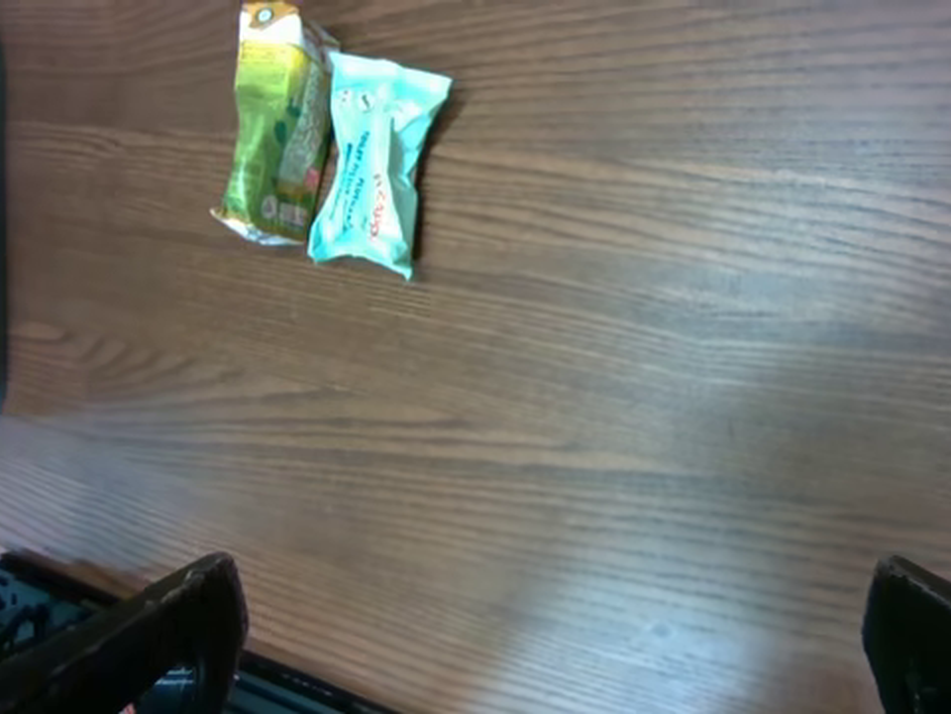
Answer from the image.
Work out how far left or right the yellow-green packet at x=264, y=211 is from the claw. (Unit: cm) left by 17.4cm
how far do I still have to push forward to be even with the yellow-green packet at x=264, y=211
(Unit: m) 0.312m
